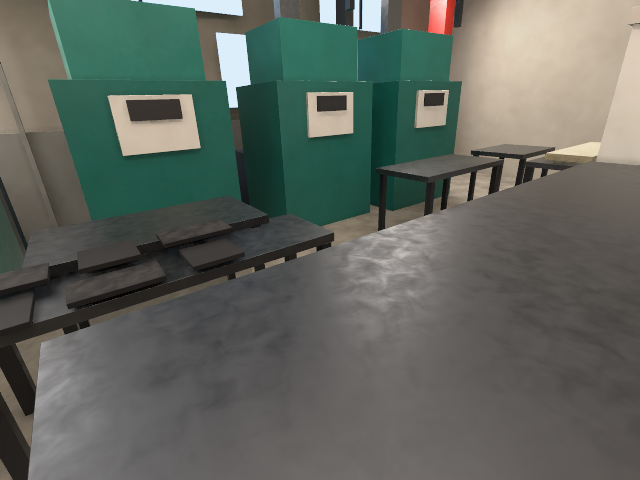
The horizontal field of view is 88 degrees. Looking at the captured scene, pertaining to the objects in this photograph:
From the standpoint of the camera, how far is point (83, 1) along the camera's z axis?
213.0cm

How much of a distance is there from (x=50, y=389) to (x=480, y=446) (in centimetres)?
61.7

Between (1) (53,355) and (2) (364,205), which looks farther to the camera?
(2) (364,205)

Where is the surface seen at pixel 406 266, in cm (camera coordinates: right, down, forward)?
(22.1, 6.8, 84.3)

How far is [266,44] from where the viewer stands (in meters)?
3.10

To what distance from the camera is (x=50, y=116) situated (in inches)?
127.45

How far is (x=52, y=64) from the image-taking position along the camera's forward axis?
3141 millimetres

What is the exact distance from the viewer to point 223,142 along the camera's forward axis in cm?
281.2

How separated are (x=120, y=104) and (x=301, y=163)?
1558 millimetres

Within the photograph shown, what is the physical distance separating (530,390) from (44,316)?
1395 millimetres

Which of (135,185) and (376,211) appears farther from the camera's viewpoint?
(376,211)

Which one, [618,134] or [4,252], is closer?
[618,134]

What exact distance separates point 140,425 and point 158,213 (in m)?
1.76

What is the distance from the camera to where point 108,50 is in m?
2.27

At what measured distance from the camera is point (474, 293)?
715mm

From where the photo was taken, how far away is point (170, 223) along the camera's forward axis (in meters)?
1.81

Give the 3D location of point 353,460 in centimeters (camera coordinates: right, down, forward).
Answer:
(3.9, 26.0, 39.0)

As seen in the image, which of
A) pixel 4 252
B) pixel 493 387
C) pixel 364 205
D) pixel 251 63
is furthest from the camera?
pixel 364 205

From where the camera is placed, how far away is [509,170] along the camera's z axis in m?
5.54

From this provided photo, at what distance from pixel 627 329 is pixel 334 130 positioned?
306.9 cm

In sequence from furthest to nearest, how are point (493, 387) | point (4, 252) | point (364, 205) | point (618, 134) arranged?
point (364, 205) > point (4, 252) > point (618, 134) > point (493, 387)

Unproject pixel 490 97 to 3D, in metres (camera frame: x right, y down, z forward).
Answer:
(2.830, -2.365, 5.491)

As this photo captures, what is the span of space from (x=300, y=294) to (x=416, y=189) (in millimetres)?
3781
